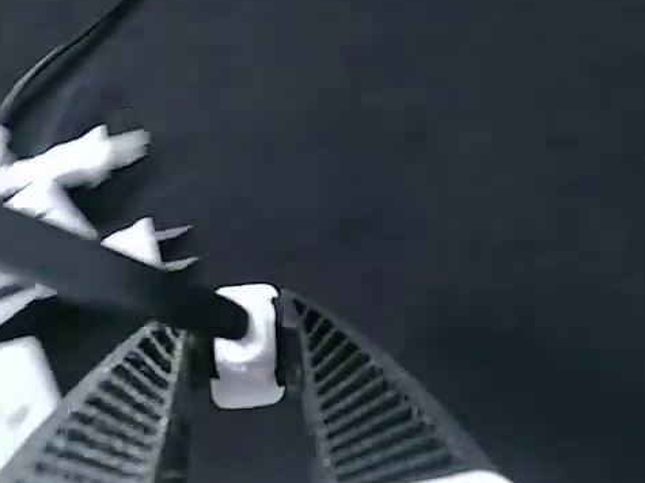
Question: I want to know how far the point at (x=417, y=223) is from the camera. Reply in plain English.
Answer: The point at (x=417, y=223) is at a depth of 23.0 cm.

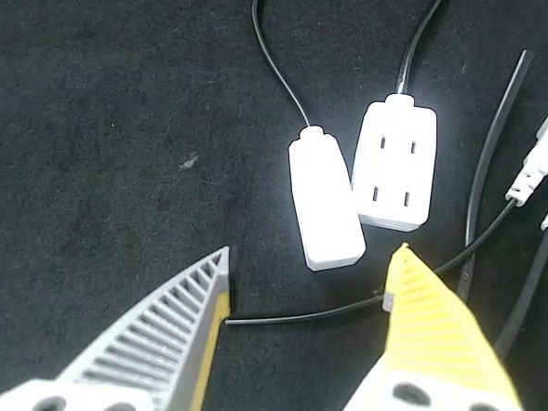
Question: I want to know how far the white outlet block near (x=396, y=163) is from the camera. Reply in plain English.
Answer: The white outlet block near (x=396, y=163) is at a depth of 16.1 cm.

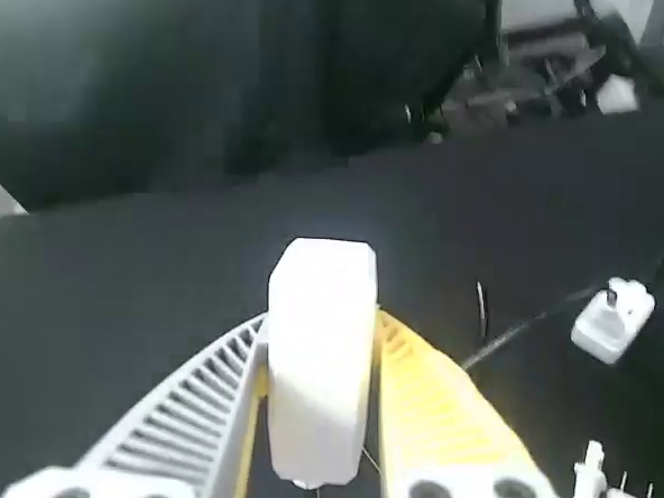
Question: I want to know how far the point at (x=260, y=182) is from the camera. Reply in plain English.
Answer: The point at (x=260, y=182) is at a depth of 48.1 cm.

